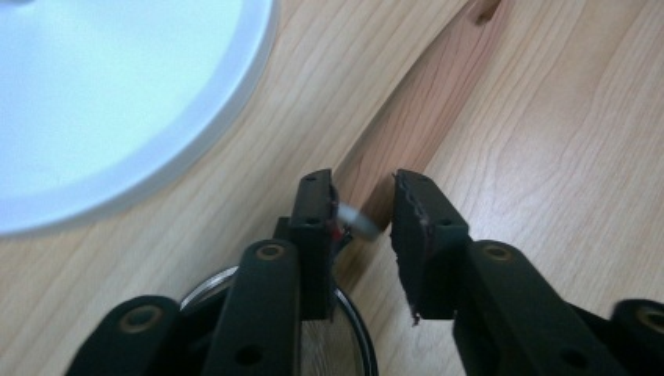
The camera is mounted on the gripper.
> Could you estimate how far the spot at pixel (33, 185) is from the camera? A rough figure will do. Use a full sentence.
From the viewpoint of this photo, the spot at pixel (33, 185) is 5 inches away.
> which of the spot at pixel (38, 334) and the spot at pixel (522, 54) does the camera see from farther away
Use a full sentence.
Between the spot at pixel (38, 334) and the spot at pixel (522, 54), the object deeper in the scene is the spot at pixel (522, 54).
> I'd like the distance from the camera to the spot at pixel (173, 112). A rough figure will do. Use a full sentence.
The spot at pixel (173, 112) lies at roughly 5 inches from the camera.
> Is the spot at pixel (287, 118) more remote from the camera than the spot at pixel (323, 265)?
yep
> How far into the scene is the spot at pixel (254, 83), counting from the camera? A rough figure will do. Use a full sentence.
Relative to the camera, the spot at pixel (254, 83) sits at a depth of 6 inches.
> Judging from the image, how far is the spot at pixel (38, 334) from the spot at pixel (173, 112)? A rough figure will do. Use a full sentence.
Taking depth into account, the spot at pixel (38, 334) and the spot at pixel (173, 112) are 4 inches apart.
